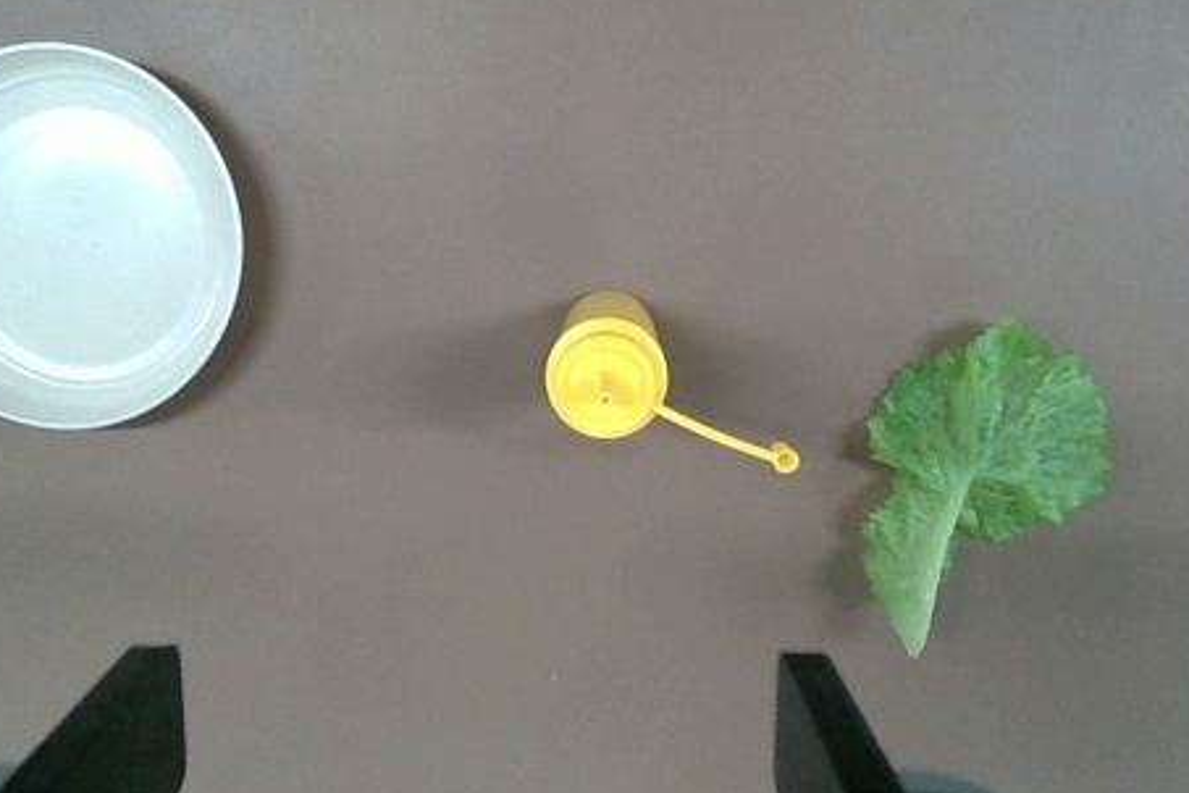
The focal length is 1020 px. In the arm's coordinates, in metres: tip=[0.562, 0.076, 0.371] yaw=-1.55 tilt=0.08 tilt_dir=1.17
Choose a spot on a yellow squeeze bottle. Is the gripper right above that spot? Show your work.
Yellow squeeze bottle: at (610, 379)
Going straight down, the gripper lands at: (562, 412)
Error right in the picture ≈ 0.018 m
Error up in the picture ≈ 0.014 m
Picture right, in the arm's axes = (cos(yaw), sin(yaw)) = (cos(-1.55), sin(-1.55)) = (0.021, -1.000)
Picture up, in the arm's axes = (-sin(yaw), cos(yaw)) = (1.000, 0.021)
Move = error right × picture right + error up × picture up = 0.018 × (0.021, -1.000) + 0.014 × (1.000, 0.021) = (0.014, -0.018) m
New position = tip + move = (0.562, 0.076) + (0.014, -0.018) = (0.576, 0.058) m
Length of the move = √(0.014² + (-0.018)²) = 0.023 m
Lined up (within 0.02 m)? 0.023 ≥ 0.02, so no
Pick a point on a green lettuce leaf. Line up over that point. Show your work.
Green lettuce leaf: at (988, 431)
Going straight down, the gripper lands at: (562, 412)
Error right in the picture ≈ 0.205 m
Error up in the picture ≈ -0.035 m
Picture right, in the arm's axes = (cos(yaw), sin(yaw)) = (cos(-1.55), sin(-1.55)) = (0.021, -1.000)
Picture up, in the arm's axes = (-sin(yaw), cos(yaw)) = (1.000, 0.021)
Move = error right × picture right + error up × picture up = 0.205 × (0.021, -1.000) + (-0.035) × (1.000, 0.021) = (-0.031, -0.206) m
New position = tip + move = (0.562, 0.076) + (-0.031, -0.206) = (0.531, -0.130) m
Length of the move = √((-0.031)² + (-0.206)²) = 0.208 m
Lined up before the move (within 0.02 m)? 0.208 ≥ 0.02, so no
